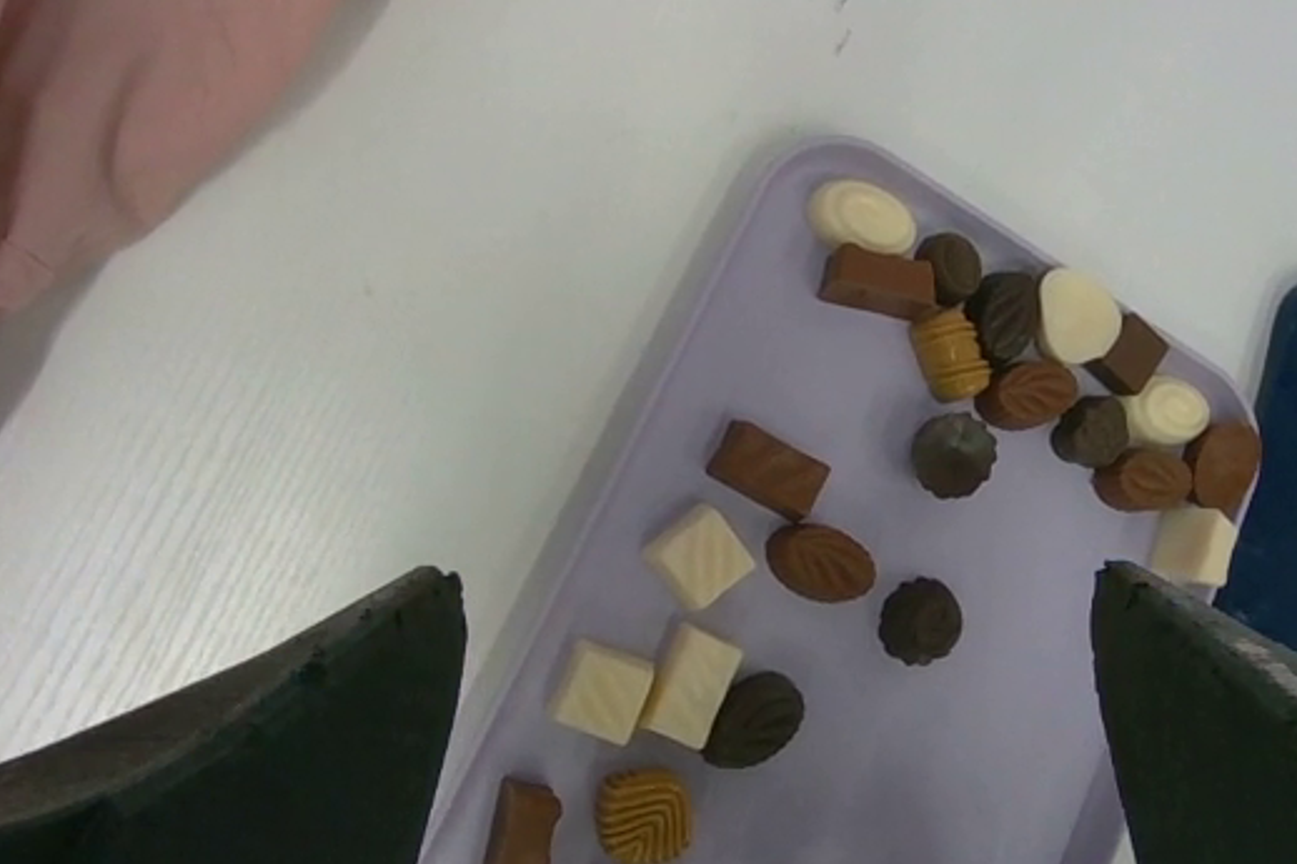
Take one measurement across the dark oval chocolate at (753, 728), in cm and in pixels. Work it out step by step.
Actual span: about 3.2 cm
Opposite edges: (734, 767), (780, 675)
Span in pixels = sqrt((780 - 734)^2 + (767 - 675)^2) = 103 px
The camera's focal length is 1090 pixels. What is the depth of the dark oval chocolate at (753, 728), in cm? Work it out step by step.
Depth = focal length * actual span / span in pixels = 1090 * 3.2 / 103 = 33.9 cm
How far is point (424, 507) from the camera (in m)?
0.324
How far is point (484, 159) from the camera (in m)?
0.336
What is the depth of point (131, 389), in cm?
30.0
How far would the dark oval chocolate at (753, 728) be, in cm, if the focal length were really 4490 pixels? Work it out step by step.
Depth = focal length * actual span / span in pixels = 4490 * 3.2 / 103 = 139.5 cm
